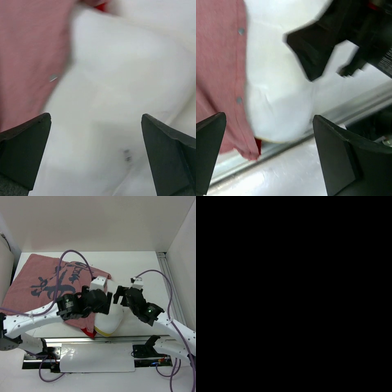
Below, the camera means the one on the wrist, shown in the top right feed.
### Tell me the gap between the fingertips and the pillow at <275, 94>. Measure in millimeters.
Approximately 169 millimeters.

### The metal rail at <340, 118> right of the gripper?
yep

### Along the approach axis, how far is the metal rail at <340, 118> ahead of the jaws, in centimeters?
Still 15.0 centimeters.

